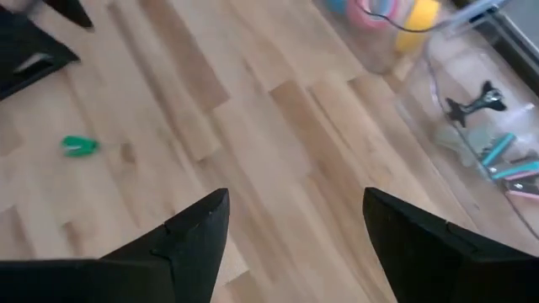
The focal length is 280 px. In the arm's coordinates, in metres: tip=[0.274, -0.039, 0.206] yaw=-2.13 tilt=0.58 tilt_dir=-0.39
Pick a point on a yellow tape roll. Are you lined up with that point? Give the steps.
Yellow tape roll: at (422, 18)
Where the gripper would land: (304, 207)
Error right in the picture ≈ 0.134 m
Error up in the picture ≈ 0.202 m
Picture right, in the arm's axes = (cos(yaw), sin(yaw)) = (cos(-2.13), sin(-2.13)) = (-0.531, -0.848)
Picture up, in the arm's axes = (-sin(yaw), cos(yaw)) = (0.848, -0.531)
Move = error right · picture right + error up · picture up = 0.134 · (-0.531, -0.848) + 0.202 · (0.848, -0.531) = (0.100, -0.221) m
New position = tip + move = (0.274, -0.039) + (0.100, -0.221) = (0.374, -0.260) m
Length of the move = √(0.100² + (-0.221)²) = 0.243 m
Lined up (within 0.02 m)? 0.243 ≥ 0.02, so no
